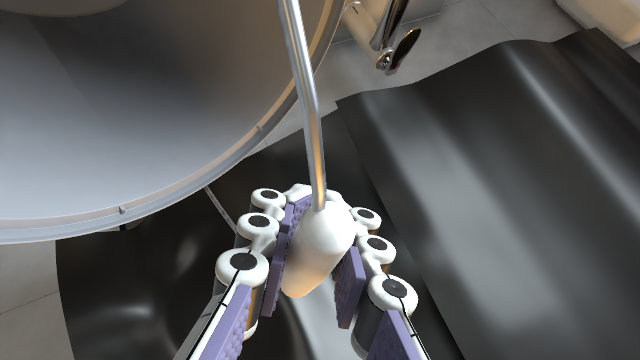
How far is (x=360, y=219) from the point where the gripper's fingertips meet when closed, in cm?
2.6

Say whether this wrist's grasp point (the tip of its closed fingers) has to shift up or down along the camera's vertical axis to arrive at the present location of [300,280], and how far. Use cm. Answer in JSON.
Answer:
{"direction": "down", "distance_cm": 2.0}

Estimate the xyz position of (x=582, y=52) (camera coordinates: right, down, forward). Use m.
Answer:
(0.526, -0.256, 0.625)

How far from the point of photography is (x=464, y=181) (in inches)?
19.19

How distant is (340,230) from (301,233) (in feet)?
0.04

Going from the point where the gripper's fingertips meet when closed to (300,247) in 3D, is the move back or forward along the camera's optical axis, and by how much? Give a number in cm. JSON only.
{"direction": "back", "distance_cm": 5.0}

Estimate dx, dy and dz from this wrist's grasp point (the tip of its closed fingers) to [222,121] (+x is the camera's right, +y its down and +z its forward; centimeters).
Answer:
(-9.1, -7.5, 15.3)

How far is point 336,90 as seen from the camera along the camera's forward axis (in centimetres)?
59.7

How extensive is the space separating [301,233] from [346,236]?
0.01m

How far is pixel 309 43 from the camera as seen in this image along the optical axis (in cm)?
26.9

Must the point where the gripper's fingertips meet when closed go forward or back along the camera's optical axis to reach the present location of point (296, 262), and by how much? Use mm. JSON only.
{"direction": "back", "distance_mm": 39}

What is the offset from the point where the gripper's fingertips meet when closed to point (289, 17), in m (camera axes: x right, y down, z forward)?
(-0.002, -0.051, -0.087)

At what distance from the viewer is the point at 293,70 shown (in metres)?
0.07

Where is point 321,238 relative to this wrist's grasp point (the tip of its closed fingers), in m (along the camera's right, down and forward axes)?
(0.004, -0.002, -0.057)

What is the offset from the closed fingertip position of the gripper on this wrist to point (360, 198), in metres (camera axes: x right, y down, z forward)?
(0.064, 0.009, 0.319)

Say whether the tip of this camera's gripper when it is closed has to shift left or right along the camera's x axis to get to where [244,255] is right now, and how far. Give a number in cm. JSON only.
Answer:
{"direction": "left", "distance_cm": 1.8}

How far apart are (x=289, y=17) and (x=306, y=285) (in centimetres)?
9.8

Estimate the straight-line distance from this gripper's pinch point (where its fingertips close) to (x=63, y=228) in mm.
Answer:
176

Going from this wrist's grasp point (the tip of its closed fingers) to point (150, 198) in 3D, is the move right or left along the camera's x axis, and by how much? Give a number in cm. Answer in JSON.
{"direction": "left", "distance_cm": 13.7}

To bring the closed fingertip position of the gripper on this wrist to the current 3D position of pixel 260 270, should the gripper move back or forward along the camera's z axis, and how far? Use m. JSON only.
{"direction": "back", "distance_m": 0.061}
